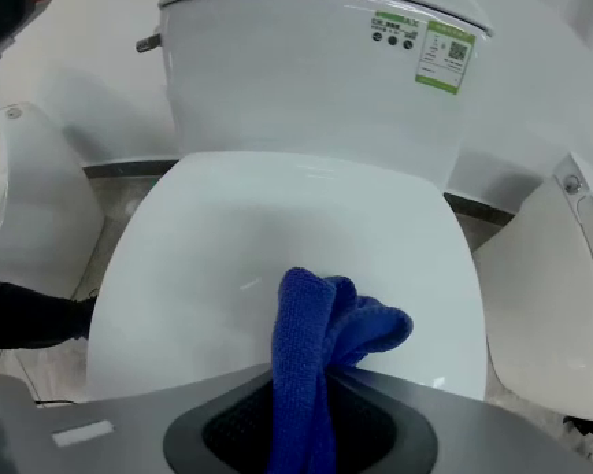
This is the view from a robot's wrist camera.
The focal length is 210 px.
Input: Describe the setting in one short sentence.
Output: It is a tiled-floor space with white walls and several white bathroom fixtures.
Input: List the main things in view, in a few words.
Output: White toilet, blue cloth, green-and-white label, flush lever, gripper
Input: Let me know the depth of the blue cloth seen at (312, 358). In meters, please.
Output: 0.079 m.
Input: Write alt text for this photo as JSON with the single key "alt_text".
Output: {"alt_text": "A gripper holds a blue cloth over the closed lid of a white toilet, with other white fixtures on either side."}
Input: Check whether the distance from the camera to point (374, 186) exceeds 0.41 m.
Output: No.
